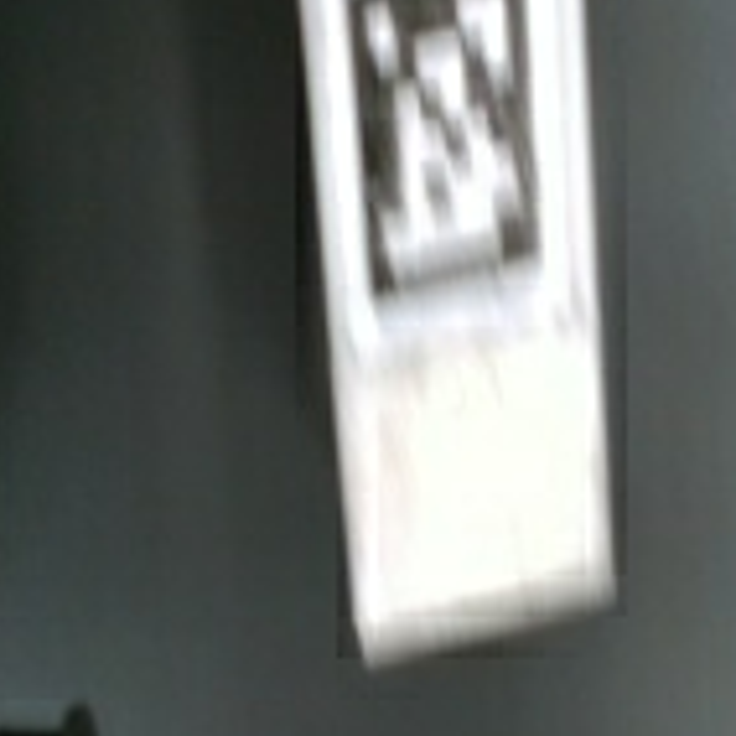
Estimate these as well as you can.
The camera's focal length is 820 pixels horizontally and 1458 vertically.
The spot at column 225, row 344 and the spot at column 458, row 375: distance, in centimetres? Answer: 4.7
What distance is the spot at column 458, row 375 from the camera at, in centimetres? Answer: 8.6
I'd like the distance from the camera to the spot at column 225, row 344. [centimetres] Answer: 12.1
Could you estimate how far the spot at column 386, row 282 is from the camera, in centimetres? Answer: 8.4
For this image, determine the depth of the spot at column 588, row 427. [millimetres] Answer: 87
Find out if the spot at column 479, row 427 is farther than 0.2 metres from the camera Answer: No
